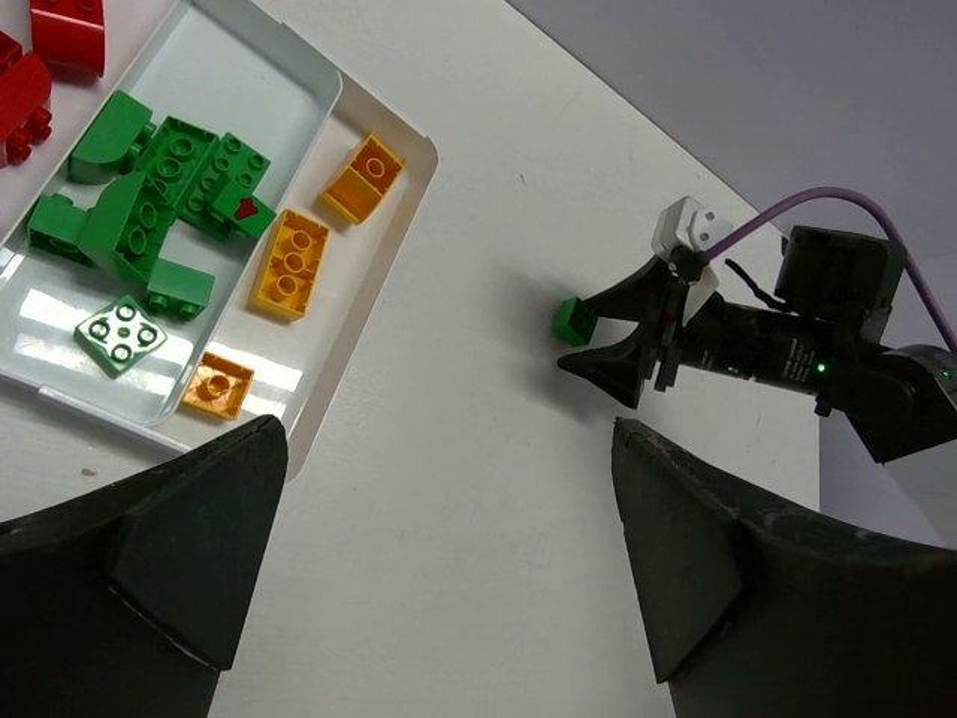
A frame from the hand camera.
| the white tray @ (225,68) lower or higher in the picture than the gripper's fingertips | higher |
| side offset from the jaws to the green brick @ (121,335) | left 18.0 cm |
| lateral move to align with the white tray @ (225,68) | left 15.6 cm |
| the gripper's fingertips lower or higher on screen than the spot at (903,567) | higher |
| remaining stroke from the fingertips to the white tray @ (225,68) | 31.0 cm |
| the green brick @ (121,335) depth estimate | 31.1 cm |
